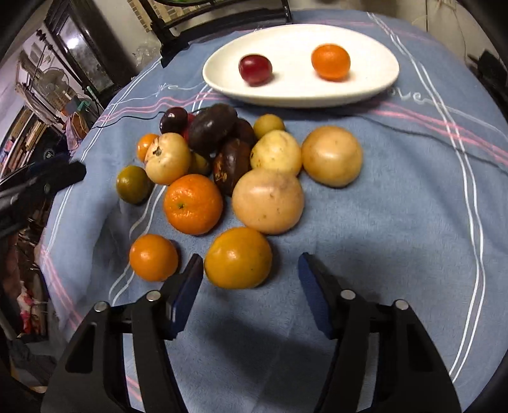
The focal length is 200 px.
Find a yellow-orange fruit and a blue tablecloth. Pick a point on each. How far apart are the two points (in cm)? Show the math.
Yellow-orange fruit: at (238, 257), depth ≈ 10.1 cm
Blue tablecloth: at (397, 222), depth ≈ 10.6 cm
Gap across the image ≈ 10.8 cm
Depth gap = 10.6 − 10.1 = 0.5 cm
Total distance = √(gap across the image² + depth gap²) = √(10.8² + 0.5²) = 10.8 cm
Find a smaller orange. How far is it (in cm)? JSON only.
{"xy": [153, 257], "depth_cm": 12.1}
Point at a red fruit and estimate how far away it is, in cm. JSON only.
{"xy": [256, 69], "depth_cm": 17.6}
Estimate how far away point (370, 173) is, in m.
0.127
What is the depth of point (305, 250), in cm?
12.1
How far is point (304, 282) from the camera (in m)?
0.098
